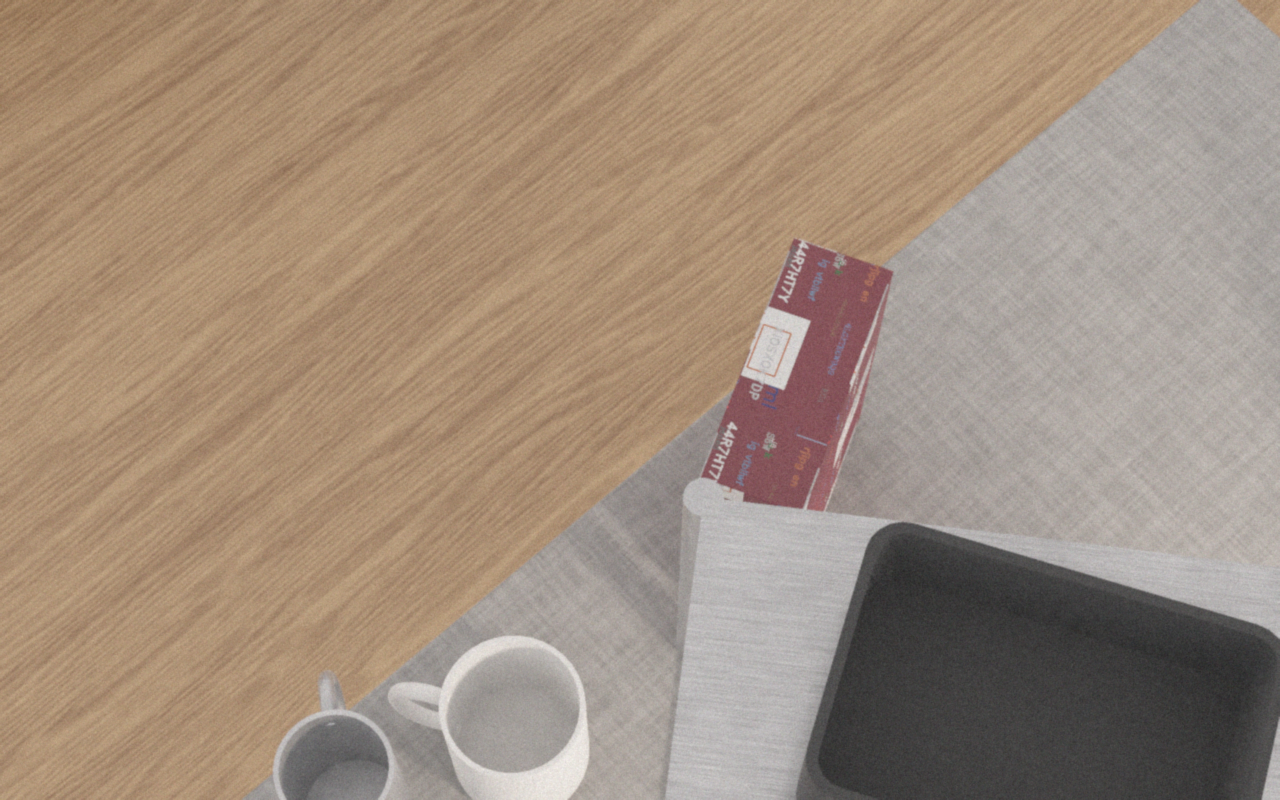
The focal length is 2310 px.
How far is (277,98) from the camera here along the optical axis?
2530 millimetres

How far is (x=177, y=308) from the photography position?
243.3 centimetres

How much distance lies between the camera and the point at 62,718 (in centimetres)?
226.4

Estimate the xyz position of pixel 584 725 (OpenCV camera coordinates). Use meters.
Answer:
(-0.032, 0.188, 1.339)

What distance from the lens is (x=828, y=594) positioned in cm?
118.3

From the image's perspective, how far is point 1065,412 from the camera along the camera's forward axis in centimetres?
151.0

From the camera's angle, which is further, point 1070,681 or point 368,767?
point 368,767

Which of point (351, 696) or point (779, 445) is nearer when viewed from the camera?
point (779, 445)

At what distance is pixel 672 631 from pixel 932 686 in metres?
0.318

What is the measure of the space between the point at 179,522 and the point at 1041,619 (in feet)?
4.431

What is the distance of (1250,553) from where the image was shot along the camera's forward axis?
1472 millimetres

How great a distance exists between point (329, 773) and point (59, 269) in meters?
1.178

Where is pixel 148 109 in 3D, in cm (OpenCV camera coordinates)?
(-53.6, -31.7, 252.5)

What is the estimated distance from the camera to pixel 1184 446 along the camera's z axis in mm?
1500

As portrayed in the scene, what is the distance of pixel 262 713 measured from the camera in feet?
7.435

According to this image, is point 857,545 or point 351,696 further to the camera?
point 351,696

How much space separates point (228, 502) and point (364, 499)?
0.453ft
